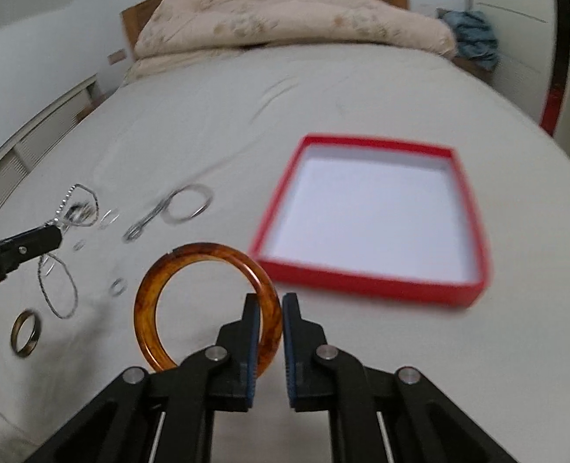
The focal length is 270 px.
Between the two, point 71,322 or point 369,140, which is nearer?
point 71,322

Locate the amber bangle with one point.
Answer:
(150, 281)

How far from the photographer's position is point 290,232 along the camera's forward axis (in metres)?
0.265

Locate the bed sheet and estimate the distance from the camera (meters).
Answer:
[197,120], 0.512 meters

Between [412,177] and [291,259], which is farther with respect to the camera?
[412,177]

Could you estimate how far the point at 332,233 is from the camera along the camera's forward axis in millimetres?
257

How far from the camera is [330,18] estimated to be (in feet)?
2.796

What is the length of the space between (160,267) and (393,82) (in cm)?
66.7

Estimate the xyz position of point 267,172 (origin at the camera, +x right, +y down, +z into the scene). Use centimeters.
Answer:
(-2.2, -7.7, 34.3)

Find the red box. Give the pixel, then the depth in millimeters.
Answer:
(371, 286), 192 millimeters

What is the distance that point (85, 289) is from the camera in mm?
247

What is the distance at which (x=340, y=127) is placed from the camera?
0.405 m

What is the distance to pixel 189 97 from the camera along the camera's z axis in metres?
0.651

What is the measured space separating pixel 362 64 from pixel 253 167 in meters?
0.619

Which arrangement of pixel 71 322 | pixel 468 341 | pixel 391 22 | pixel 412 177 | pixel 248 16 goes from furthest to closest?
pixel 248 16
pixel 391 22
pixel 412 177
pixel 71 322
pixel 468 341

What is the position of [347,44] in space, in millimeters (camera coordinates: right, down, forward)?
(281, -799, 927)

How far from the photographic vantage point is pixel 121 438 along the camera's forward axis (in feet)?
0.123

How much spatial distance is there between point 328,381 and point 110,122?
0.924m

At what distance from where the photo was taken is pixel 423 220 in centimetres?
25.0

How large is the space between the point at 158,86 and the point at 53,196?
26.03 inches

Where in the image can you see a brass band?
(26, 332)
